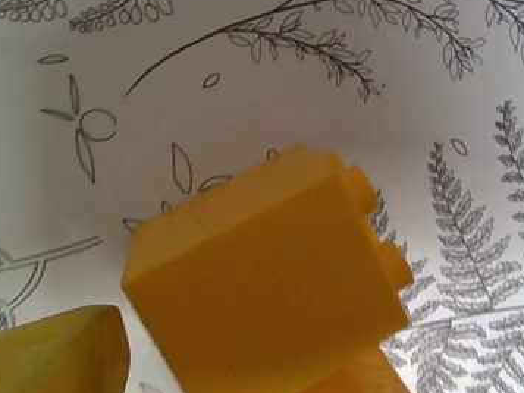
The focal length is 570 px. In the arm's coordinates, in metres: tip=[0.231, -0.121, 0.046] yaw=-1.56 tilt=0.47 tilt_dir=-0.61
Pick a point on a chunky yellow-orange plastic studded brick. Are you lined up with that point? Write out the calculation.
Chunky yellow-orange plastic studded brick: pixel (257, 280)
Going straight down, the gripper lands at: (344, 326)
Gap right in the image ≈ -0.014 m
Gap up in the image ≈ 0.009 m
Image right, in the arm's axes = (cos(yaw), sin(yaw)) = (cos(-1.56), sin(-1.56)) = (0.011, -1.000)
Image up, in the arm's axes = (-sin(yaw), cos(yaw)) = (1.000, 0.011)
Move = gap right × image right + gap up × image up = -0.014 × (0.011, -1.000) + 0.009 × (1.000, 0.011) = (0.009, 0.014) m
Target = tip + move = (0.231, -0.121) + (0.009, 0.014) = (0.240, -0.107) m
Length of the move = √(0.009² + 0.014²) = 0.017 m
Lined up (within 0.02 m)? 0.017 < 0.02, so yes
